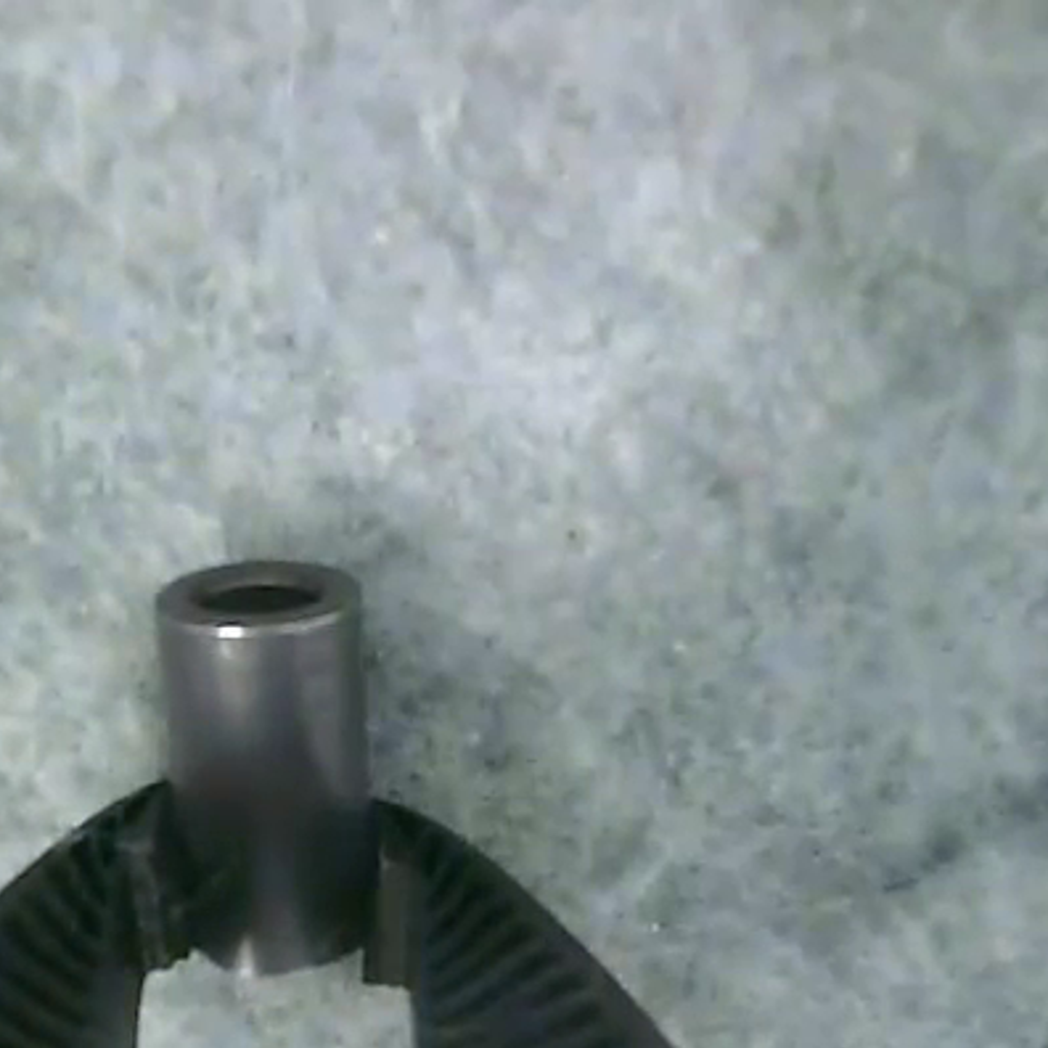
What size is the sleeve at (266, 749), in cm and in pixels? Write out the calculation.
True span ≈ 3.8 cm
Opposite edges: (255, 561), (281, 973)
Apparent span = √((281 - 255)² + (973 - 561)²) = 413 px
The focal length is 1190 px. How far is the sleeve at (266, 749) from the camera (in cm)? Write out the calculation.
Distance from the camera = focal length · true span / apparent span = 1190 · 3.8 / 413 = 10.9 cm
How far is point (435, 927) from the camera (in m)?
0.103
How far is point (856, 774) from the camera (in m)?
0.126
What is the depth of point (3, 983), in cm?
9.4
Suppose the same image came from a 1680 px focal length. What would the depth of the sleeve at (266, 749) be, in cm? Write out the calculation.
Distance from the camera = focal length · true span / apparent span = 1680 · 3.8 / 413 = 15.5 cm
